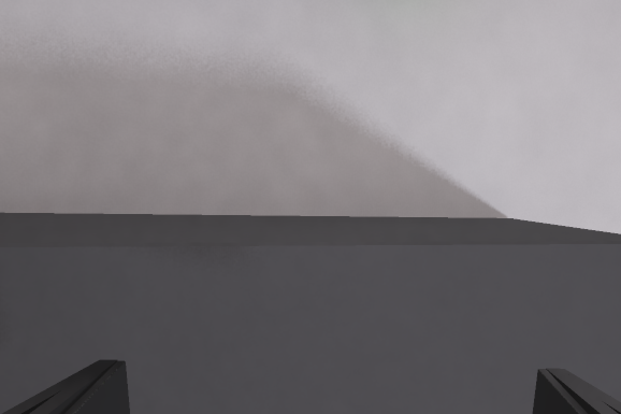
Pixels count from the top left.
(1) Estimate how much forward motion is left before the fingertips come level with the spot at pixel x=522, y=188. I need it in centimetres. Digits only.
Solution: 13.7
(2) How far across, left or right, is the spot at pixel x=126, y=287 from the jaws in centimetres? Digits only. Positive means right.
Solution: -4.7
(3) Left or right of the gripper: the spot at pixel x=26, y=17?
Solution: left
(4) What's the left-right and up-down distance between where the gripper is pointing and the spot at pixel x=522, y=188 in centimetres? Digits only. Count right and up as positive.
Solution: (+9.1, +2.8)
